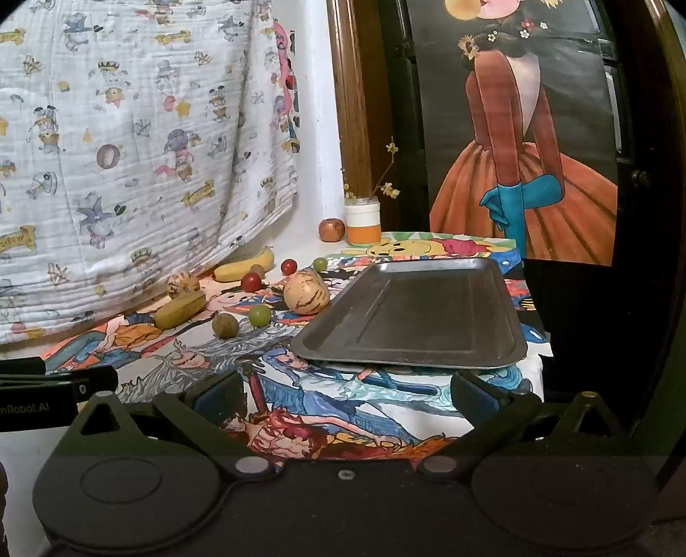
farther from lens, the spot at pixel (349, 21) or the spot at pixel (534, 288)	the spot at pixel (534, 288)
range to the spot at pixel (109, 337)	322 mm
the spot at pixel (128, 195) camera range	342 mm
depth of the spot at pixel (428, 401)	210 mm
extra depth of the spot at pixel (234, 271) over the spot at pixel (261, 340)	203 mm
